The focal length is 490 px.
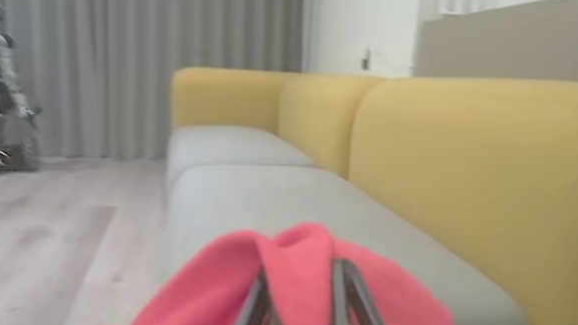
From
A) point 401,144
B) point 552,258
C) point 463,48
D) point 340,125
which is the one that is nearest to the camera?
point 552,258

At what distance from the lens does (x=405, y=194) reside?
1.27 meters

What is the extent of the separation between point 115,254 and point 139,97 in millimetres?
2151

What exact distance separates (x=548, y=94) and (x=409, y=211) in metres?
0.48

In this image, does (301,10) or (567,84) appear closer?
(567,84)

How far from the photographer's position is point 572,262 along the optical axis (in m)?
0.70

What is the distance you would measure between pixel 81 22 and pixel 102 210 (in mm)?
1794

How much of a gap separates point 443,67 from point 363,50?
0.84m

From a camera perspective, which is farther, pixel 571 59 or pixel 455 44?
pixel 455 44

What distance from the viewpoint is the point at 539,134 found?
0.81 m

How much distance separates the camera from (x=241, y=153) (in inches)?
74.20

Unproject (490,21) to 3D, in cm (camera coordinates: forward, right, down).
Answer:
(147.5, 59.6, -41.3)

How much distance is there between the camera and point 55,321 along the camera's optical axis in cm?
124.4

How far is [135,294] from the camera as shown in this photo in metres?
1.44

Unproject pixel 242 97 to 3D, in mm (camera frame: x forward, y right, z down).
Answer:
(2942, -270, -370)

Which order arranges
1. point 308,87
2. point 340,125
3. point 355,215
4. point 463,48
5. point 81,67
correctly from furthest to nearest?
point 81,67, point 308,87, point 340,125, point 463,48, point 355,215

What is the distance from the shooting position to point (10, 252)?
171.1 cm

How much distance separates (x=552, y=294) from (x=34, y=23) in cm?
366.6

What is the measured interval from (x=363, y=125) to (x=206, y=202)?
67.3cm

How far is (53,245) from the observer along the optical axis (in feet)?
5.89

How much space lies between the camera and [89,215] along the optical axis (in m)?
2.21

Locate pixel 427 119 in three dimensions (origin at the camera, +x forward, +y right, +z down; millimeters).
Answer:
(1195, 336, -102)

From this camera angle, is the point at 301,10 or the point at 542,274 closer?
the point at 542,274
